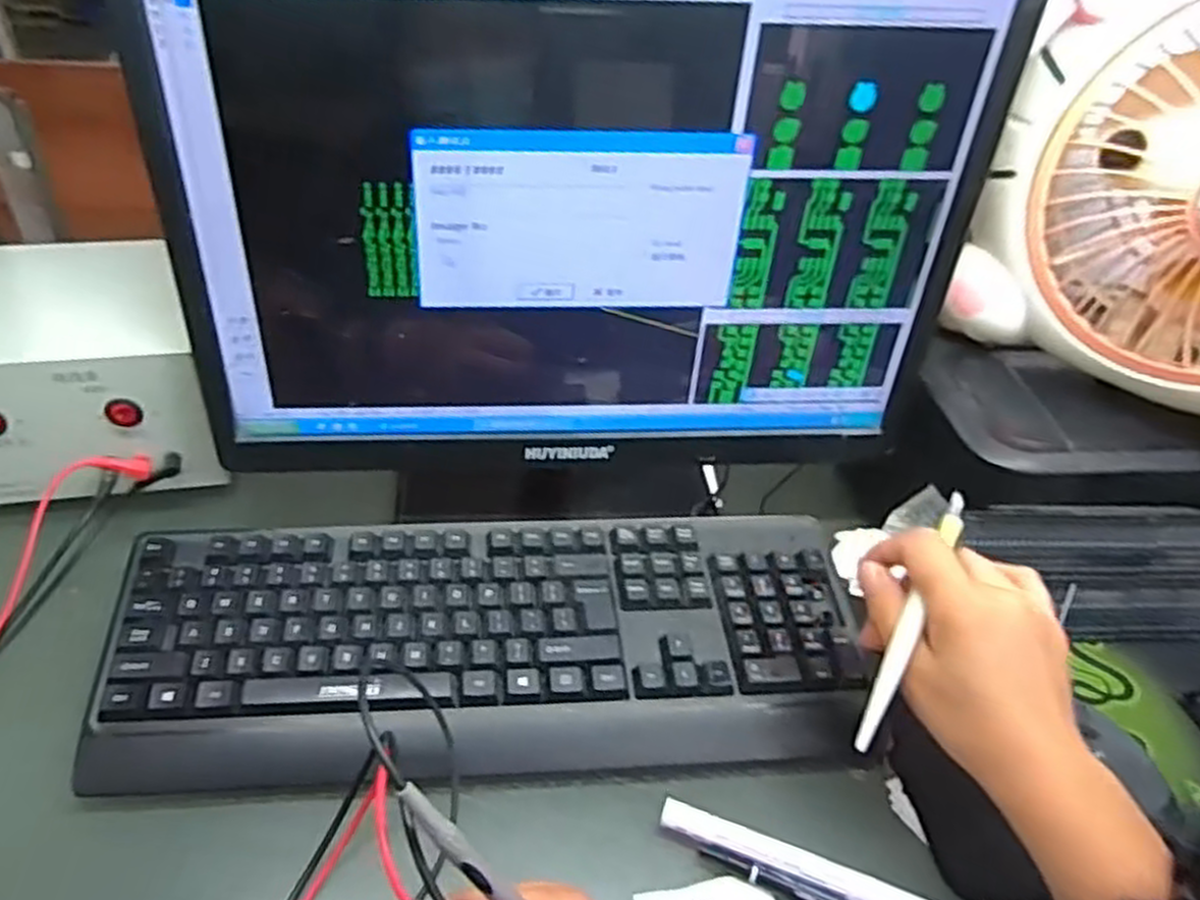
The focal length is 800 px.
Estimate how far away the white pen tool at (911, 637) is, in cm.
38.7
